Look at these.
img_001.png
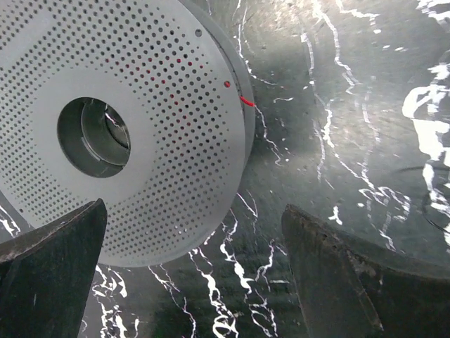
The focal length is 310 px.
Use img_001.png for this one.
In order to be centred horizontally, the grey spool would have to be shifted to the right.
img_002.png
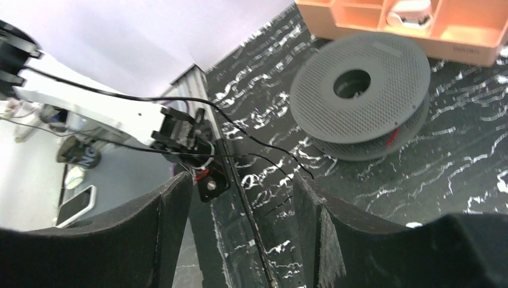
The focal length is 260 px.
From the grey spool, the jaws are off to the left as seen in the photo.
